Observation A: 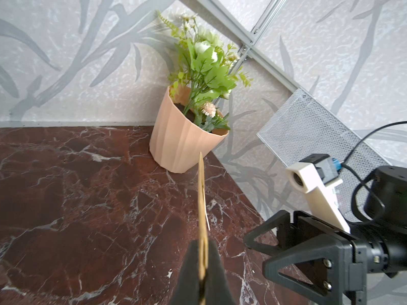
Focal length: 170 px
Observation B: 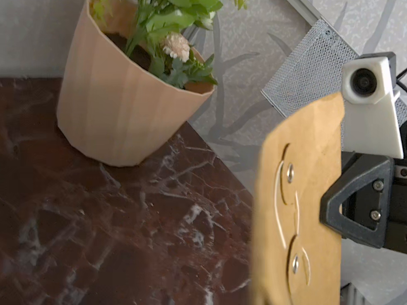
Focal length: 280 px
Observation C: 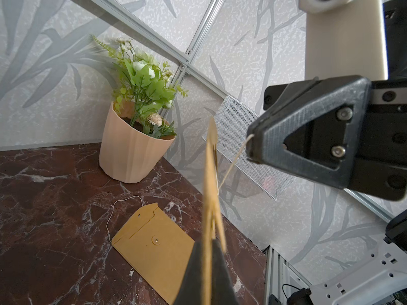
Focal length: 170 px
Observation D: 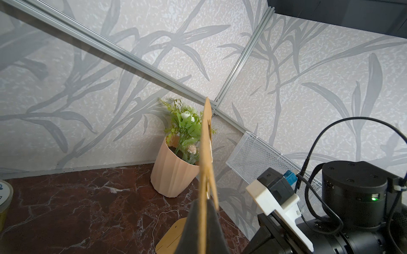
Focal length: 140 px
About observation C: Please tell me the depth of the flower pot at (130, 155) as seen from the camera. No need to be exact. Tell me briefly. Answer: Looks like 476 mm.
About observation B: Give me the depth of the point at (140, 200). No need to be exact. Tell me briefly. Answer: Somewhere near 484 mm.
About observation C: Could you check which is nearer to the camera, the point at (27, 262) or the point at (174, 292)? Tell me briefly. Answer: The point at (27, 262), it seems.
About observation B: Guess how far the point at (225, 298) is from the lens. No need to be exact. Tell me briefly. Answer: Close to 443 mm.
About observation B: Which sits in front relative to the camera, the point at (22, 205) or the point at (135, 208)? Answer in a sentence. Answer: The point at (22, 205) is in front.
